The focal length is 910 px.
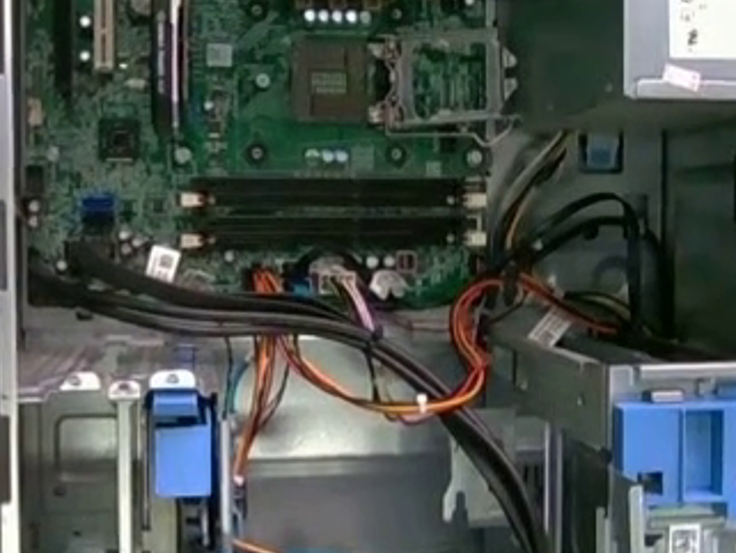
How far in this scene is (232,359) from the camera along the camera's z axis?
43.8cm

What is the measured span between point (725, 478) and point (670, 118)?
168 millimetres

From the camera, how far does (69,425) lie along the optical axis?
18.80 inches

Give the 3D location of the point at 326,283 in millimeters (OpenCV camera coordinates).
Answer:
(-22, 3, 467)

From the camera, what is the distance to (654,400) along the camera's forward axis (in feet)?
1.196

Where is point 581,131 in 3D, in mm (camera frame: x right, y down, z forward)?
(112, -77, 493)

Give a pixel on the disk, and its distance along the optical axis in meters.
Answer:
(709, 499), 0.366 meters

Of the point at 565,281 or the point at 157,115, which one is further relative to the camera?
the point at 565,281

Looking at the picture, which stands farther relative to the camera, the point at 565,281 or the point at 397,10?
the point at 565,281

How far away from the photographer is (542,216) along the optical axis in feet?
1.691

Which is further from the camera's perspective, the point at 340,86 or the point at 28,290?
the point at 340,86

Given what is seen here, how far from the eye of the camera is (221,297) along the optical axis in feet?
1.334

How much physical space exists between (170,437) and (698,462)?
206mm

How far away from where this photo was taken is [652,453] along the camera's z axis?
0.360 m

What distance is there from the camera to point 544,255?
20.31 inches

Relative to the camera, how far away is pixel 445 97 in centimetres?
49.3

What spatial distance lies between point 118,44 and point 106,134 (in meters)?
0.046

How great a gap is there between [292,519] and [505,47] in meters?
0.283
